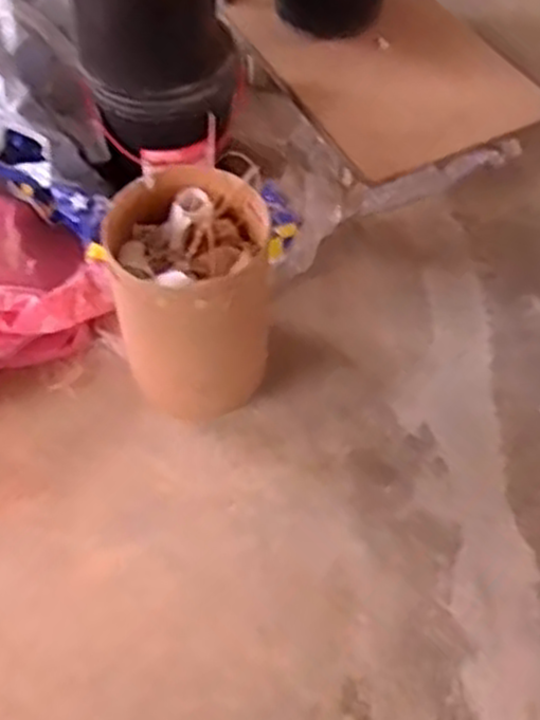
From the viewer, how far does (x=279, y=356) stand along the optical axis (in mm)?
1787

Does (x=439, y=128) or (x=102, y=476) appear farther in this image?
(x=439, y=128)

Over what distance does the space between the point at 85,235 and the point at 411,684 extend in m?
1.080

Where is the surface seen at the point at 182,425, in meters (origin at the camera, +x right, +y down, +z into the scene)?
(-0.173, 0.128, 1.683)

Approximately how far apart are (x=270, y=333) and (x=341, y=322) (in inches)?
6.53

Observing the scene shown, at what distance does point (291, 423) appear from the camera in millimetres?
1713

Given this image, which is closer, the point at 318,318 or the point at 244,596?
the point at 244,596

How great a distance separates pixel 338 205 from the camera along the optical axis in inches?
80.74

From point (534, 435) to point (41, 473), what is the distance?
0.981 meters

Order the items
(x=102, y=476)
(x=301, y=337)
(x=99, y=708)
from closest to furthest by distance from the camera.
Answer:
(x=99, y=708) < (x=102, y=476) < (x=301, y=337)

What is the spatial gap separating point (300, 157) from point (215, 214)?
685mm

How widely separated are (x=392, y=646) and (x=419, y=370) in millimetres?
568

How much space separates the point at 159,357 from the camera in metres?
1.542

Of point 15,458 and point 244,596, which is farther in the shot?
point 15,458

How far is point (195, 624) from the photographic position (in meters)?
1.507

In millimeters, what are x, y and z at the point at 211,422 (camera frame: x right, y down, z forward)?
(-118, 122, 1694)

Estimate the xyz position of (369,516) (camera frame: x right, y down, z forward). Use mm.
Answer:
(178, 283, 1606)

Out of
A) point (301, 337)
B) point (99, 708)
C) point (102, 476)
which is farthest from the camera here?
point (301, 337)

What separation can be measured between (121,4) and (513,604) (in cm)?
132.9

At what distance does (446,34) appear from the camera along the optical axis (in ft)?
7.259

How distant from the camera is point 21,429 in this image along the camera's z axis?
1735 mm

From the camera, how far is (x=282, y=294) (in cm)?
187.8

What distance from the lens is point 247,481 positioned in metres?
1.645
